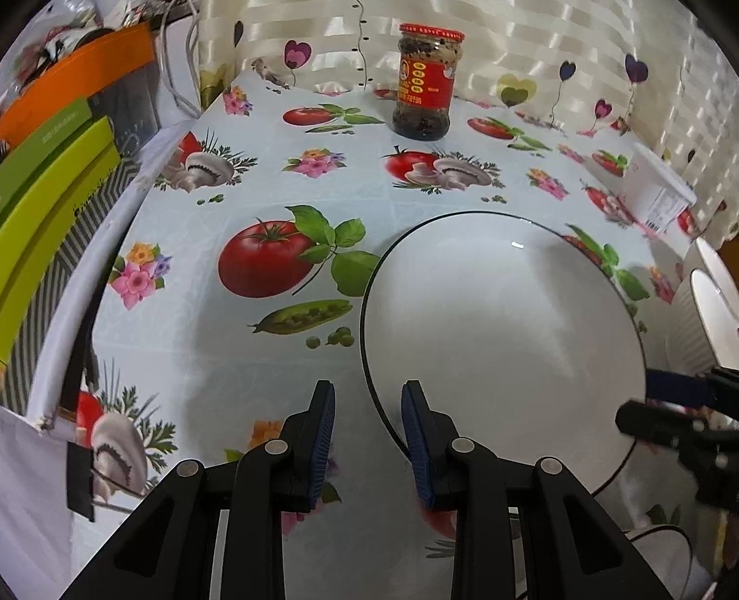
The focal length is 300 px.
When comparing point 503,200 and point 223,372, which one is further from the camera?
point 503,200

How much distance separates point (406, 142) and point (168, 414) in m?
0.319

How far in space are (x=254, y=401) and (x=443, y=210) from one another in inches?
7.34

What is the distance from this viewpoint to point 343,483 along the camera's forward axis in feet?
0.383

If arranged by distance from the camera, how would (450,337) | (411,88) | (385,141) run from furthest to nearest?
(385,141) > (411,88) > (450,337)

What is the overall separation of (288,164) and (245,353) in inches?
7.36

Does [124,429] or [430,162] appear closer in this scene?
[124,429]

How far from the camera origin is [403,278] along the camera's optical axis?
16.0 cm

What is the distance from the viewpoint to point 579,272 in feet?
0.535

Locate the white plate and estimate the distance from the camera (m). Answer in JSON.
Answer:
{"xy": [501, 338], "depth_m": 0.155}

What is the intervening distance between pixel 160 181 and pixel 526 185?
34.7 cm

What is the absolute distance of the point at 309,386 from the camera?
0.142 metres

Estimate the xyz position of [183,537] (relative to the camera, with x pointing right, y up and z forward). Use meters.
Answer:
(-0.039, -0.049, 0.038)

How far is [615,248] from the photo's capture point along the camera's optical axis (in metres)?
0.220

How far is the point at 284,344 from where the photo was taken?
154 millimetres

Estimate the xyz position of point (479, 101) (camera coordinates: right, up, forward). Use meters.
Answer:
(0.182, 0.333, 0.389)

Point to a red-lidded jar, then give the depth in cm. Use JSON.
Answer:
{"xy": [424, 83], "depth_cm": 23.4}

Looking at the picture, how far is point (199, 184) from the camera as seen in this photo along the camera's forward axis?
227 mm

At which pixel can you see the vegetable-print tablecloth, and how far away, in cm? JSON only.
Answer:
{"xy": [270, 194], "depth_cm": 22.5}

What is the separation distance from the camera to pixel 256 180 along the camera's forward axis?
237mm
